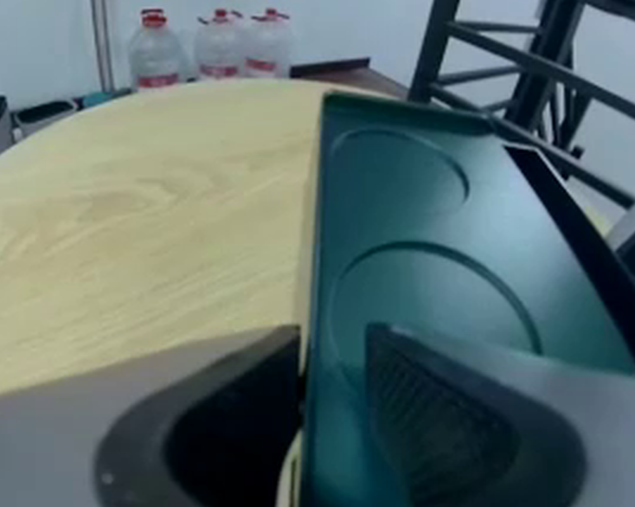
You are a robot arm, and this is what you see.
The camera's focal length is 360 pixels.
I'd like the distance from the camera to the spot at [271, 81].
~17.1 in
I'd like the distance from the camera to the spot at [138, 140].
~12.1 in
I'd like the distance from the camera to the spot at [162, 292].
~8.6 in
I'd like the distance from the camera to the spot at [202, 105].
~14.5 in
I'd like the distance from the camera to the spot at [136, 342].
~7.7 in
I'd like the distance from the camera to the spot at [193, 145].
~12.6 in
